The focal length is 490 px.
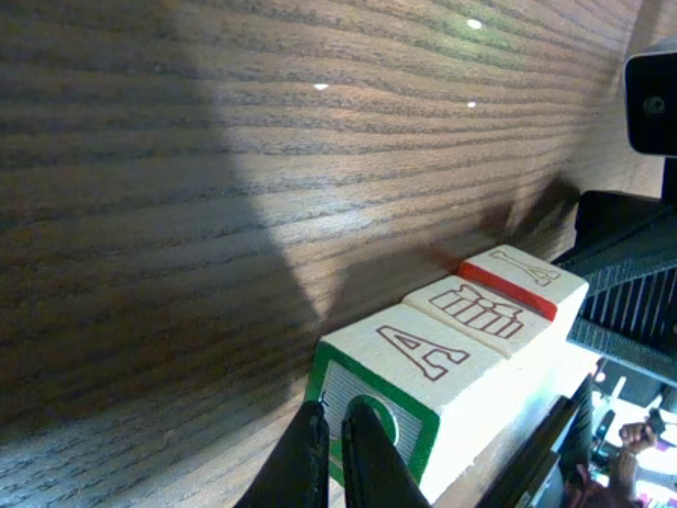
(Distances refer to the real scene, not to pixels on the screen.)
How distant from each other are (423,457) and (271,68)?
0.232 feet

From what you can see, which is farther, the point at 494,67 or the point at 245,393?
the point at 494,67

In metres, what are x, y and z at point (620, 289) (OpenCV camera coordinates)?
(0.098, 0.012, 0.171)

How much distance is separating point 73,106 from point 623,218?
0.699ft

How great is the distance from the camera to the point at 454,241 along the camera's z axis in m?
0.135

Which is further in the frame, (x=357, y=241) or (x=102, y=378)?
(x=357, y=241)

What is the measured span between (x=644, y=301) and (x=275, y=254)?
0.154 meters

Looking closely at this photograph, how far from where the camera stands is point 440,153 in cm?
10.9

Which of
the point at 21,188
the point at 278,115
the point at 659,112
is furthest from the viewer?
the point at 659,112

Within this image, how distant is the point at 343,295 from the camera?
0.333ft

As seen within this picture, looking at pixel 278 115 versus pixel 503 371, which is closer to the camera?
pixel 278 115

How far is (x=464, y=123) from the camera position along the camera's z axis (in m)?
0.112

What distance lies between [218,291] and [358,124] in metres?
0.036

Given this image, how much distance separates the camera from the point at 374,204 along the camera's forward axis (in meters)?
0.097

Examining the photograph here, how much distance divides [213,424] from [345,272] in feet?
0.122

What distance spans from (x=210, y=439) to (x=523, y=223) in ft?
0.438

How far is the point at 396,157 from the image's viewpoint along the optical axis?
0.097 metres

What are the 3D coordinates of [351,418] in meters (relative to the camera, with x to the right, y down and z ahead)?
(0.002, 0.028, 0.085)

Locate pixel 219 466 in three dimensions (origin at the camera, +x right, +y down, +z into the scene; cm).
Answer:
(-2.2, 4.0, 9.2)

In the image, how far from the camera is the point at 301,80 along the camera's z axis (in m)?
0.070

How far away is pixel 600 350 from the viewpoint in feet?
0.574

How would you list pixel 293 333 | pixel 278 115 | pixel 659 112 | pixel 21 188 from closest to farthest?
pixel 21 188 → pixel 278 115 → pixel 293 333 → pixel 659 112

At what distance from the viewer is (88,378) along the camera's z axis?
6.2 centimetres
